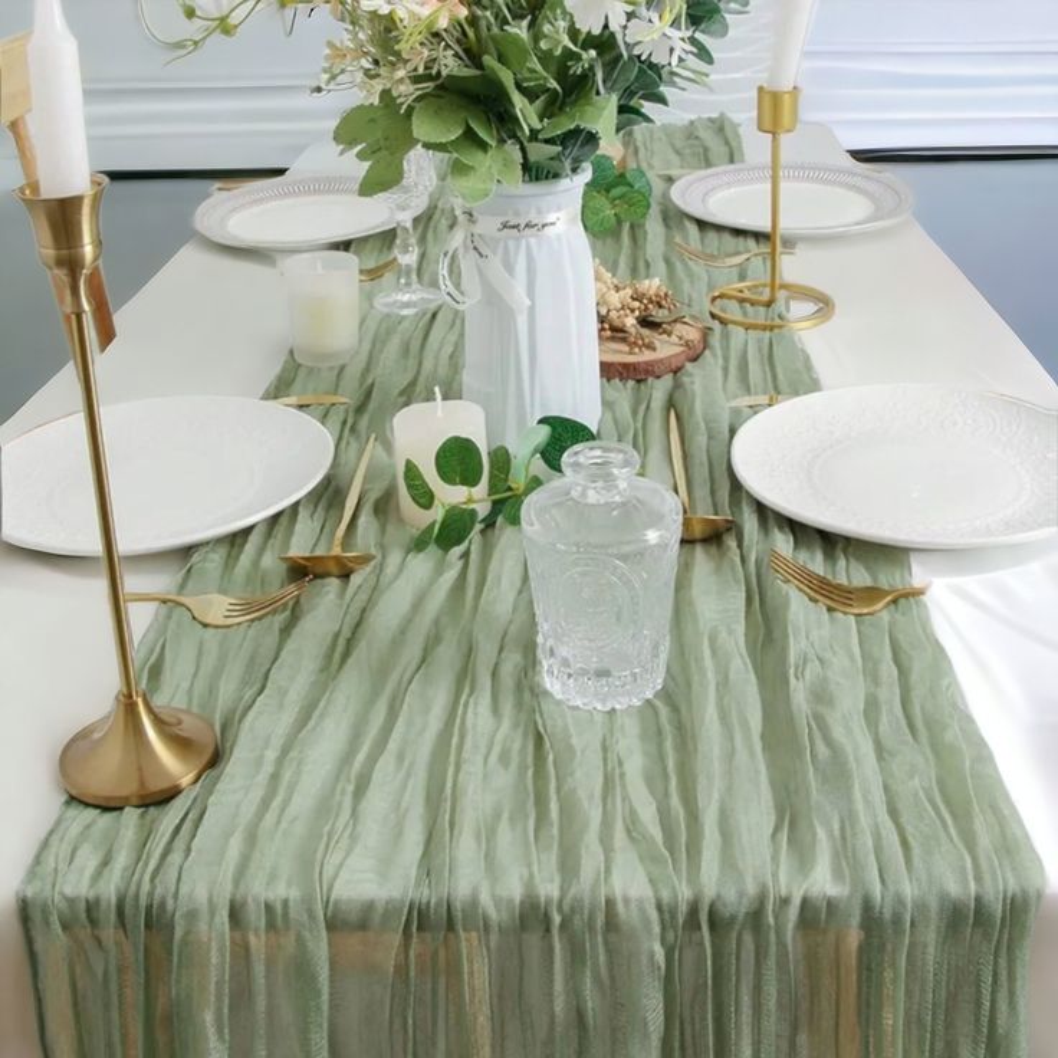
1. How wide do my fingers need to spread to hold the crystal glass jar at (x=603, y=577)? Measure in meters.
0.087 meters
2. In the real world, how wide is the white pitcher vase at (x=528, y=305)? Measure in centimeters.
10.5 centimeters
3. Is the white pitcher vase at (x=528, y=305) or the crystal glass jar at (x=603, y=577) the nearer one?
the crystal glass jar
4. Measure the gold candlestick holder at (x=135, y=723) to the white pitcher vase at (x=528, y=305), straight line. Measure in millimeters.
486 millimeters
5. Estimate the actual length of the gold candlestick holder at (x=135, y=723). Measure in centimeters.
34.8 centimeters
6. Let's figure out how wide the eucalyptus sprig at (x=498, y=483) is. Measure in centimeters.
6.8 centimeters
